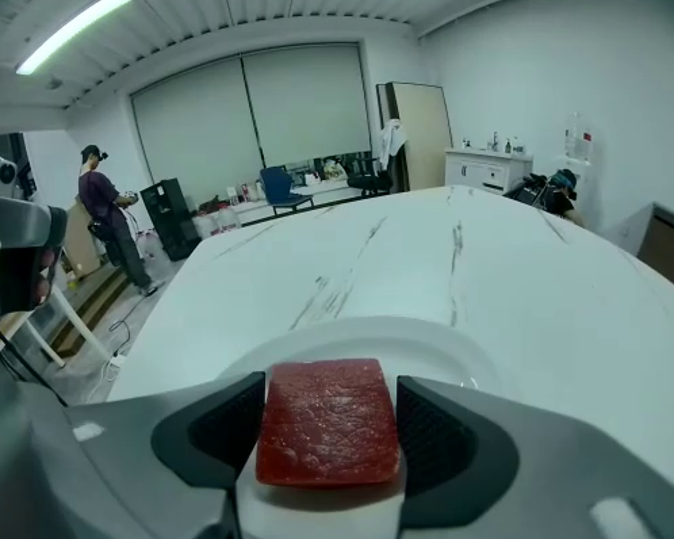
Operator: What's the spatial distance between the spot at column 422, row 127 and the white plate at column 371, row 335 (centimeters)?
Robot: 357.0 cm or so.
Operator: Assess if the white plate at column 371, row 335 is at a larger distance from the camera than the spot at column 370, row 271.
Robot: No
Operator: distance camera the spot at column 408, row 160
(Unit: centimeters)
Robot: The spot at column 408, row 160 sits about 275.8 cm away.
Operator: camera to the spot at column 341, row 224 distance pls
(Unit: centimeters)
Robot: It's 36.5 cm away.
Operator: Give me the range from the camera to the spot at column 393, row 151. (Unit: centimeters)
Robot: Close to 238.0 cm.
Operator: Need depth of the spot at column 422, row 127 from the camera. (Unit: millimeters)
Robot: It's 2647 mm away.
